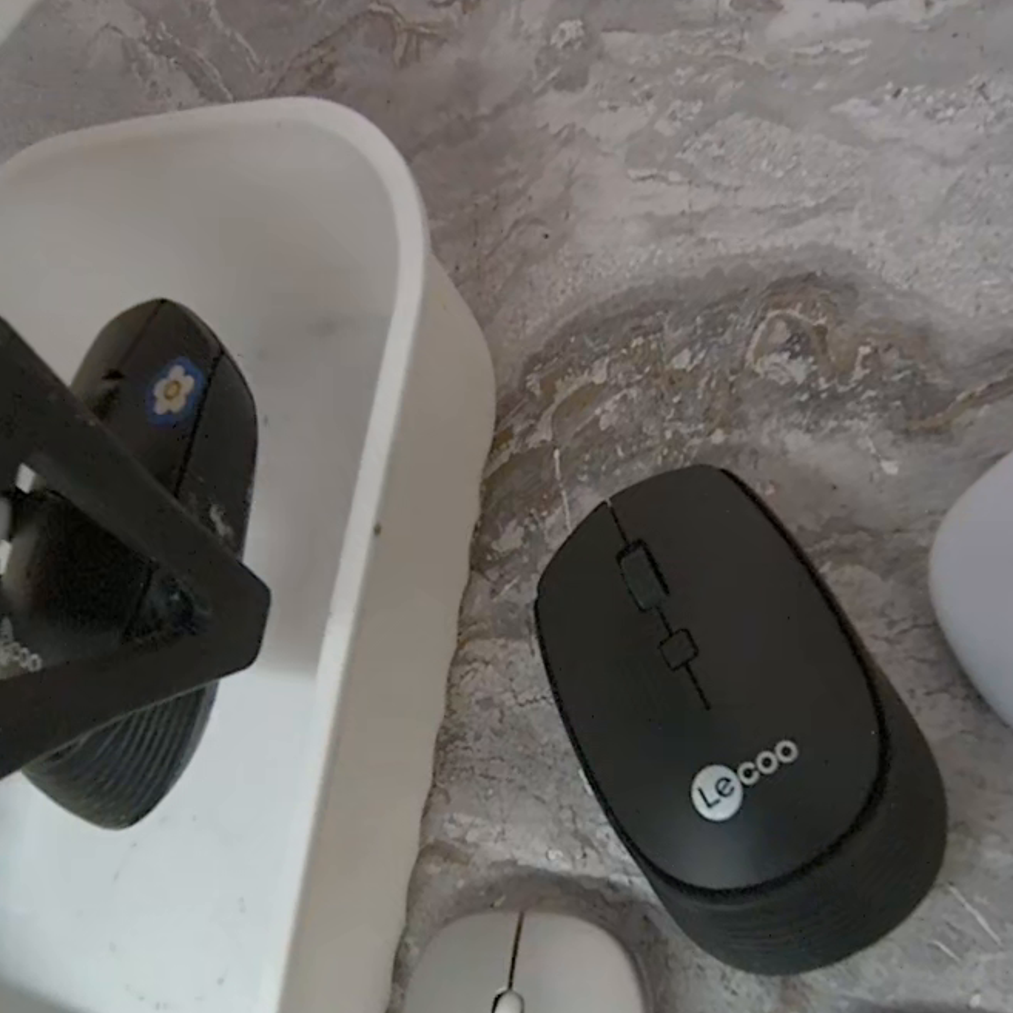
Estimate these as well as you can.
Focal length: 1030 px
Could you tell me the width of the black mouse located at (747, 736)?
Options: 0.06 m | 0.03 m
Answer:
0.06 m
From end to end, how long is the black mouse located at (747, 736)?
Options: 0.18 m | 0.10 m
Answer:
0.10 m
